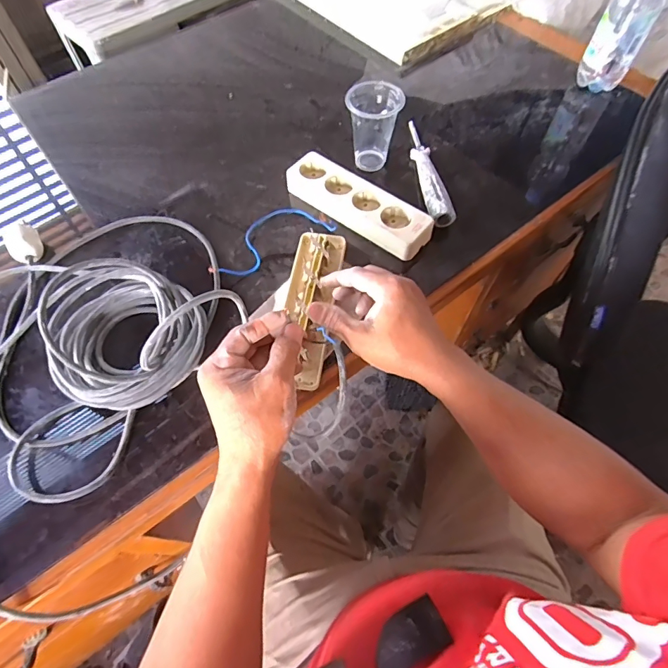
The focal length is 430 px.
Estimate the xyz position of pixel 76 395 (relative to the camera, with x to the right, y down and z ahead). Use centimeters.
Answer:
(-25.3, 6.0, 41.4)

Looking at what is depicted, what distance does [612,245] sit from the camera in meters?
0.499

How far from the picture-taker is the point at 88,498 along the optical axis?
0.394 metres

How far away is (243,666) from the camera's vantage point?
1.061 feet

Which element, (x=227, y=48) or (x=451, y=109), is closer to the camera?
(x=451, y=109)

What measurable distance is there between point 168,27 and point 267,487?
0.969m

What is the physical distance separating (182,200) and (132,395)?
0.973ft

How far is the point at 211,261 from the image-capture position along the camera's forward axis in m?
0.526

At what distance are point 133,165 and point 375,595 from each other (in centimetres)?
63.0

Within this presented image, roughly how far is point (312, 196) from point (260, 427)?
1.135ft

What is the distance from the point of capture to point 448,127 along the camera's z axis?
2.132ft

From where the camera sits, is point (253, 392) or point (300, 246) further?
point (300, 246)

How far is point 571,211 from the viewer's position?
71.2 centimetres

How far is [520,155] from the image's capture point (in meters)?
0.648

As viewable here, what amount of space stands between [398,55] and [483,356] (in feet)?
2.811

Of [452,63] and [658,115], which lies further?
[452,63]

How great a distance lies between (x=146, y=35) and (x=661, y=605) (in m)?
1.129

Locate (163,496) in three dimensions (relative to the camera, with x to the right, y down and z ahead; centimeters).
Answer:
(-16.2, 15.4, 40.1)

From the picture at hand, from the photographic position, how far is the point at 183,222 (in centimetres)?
55.6

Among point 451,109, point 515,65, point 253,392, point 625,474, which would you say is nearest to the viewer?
point 253,392

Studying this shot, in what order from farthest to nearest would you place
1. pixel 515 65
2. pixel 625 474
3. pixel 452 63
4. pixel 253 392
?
pixel 452 63, pixel 515 65, pixel 625 474, pixel 253 392

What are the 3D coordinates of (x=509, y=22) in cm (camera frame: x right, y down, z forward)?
(33.0, -58.6, 80.7)

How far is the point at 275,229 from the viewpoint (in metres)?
0.550
